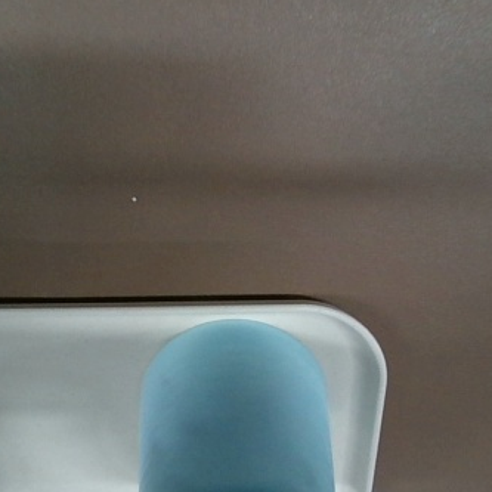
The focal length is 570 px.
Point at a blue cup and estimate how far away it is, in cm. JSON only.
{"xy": [238, 477], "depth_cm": 14.9}
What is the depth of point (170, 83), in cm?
18.6
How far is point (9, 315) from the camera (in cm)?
21.6
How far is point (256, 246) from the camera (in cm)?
21.0
